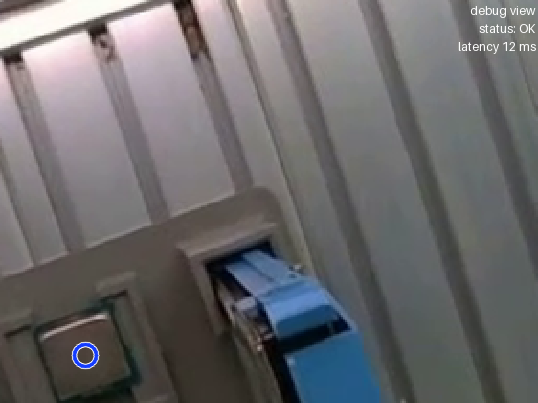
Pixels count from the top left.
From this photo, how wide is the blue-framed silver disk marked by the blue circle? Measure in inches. 1.4
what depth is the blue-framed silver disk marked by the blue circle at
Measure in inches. 13.9
